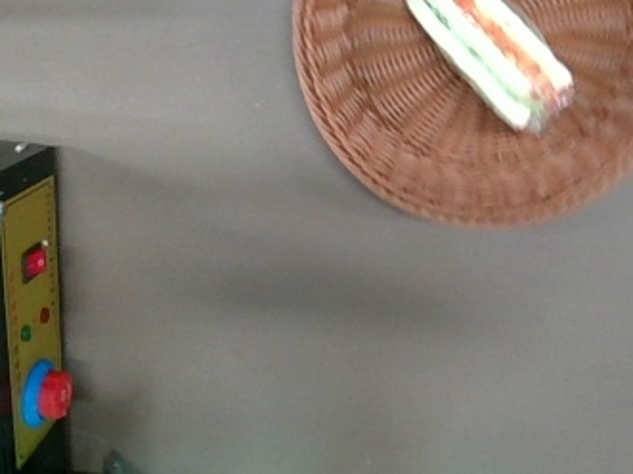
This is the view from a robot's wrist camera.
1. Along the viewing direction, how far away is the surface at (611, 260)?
24.9 in
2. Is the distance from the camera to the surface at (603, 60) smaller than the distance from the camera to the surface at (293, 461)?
Yes
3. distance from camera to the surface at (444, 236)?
25.2 in
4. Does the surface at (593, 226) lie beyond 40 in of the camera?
No
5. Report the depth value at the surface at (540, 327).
25.9 in
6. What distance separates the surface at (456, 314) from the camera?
26.0 in
